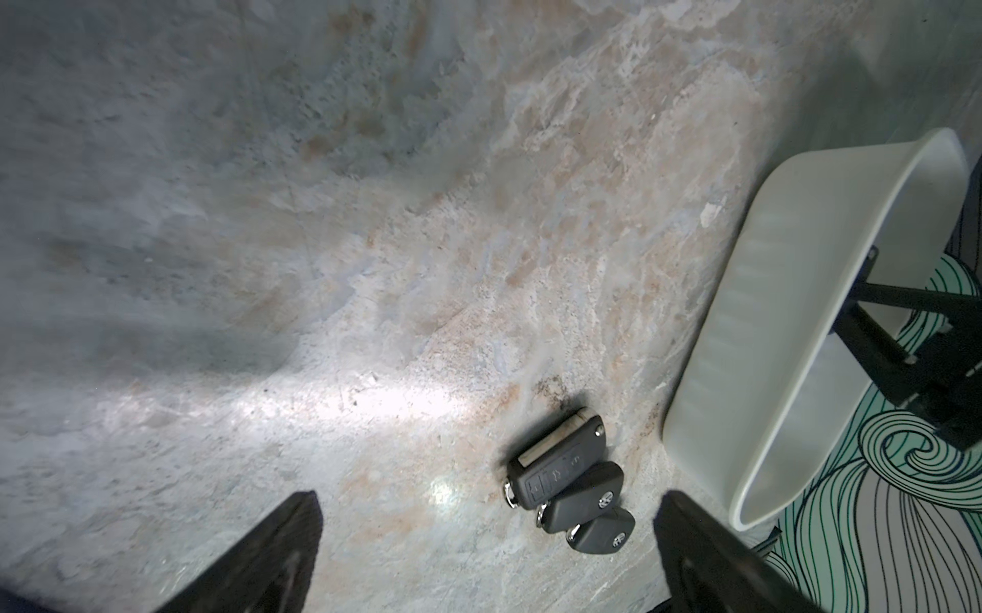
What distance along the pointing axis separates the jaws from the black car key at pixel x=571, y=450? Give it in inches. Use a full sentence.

The remaining forward travel before the fingers are even with the black car key at pixel x=571, y=450 is 2.9 inches.

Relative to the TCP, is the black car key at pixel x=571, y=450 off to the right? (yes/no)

Yes.

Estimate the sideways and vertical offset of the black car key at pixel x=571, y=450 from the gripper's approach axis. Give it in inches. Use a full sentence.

Aligning the claw with the black car key at pixel x=571, y=450 in the gripper's own frame takes 1.8 inches right and 2.4 inches down.

